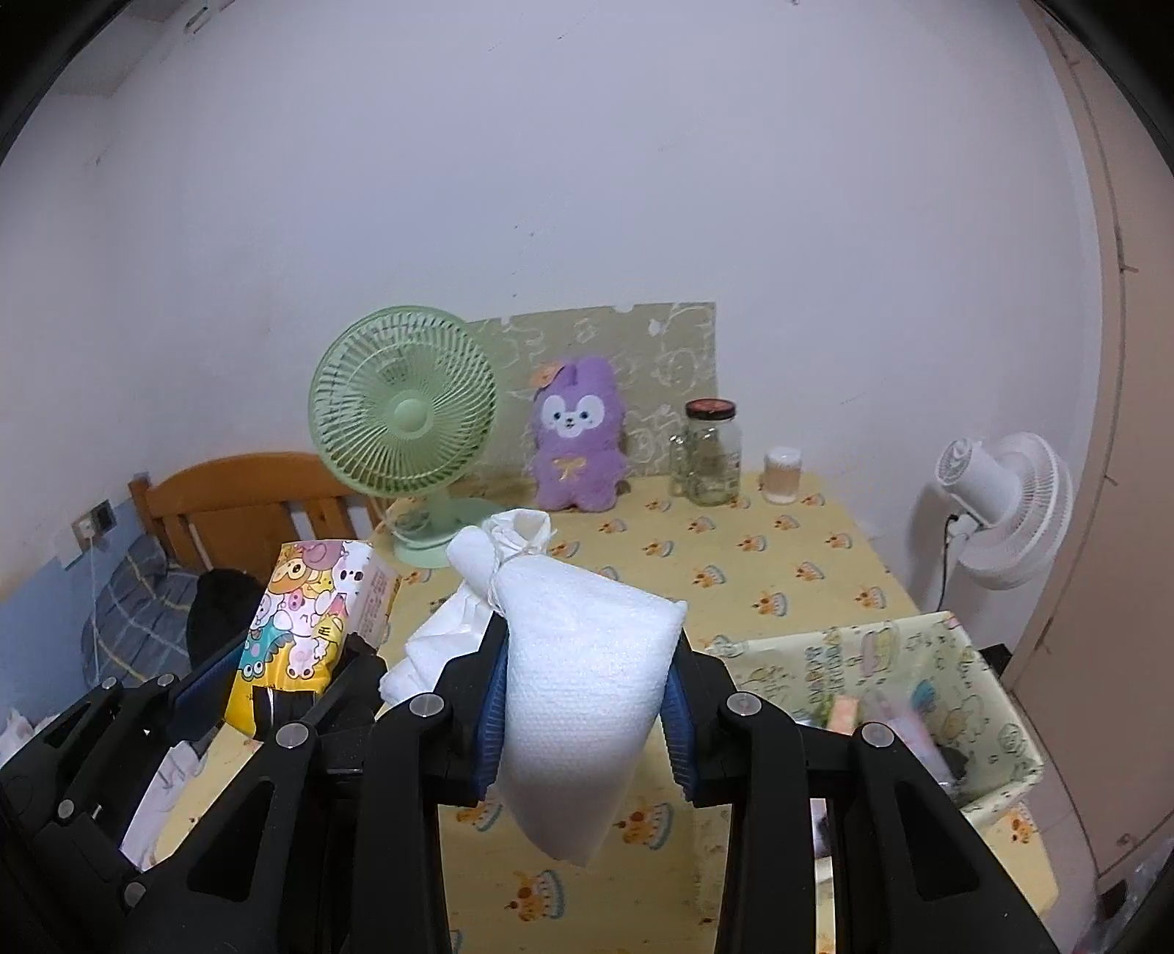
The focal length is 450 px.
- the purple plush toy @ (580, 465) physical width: 120 millimeters
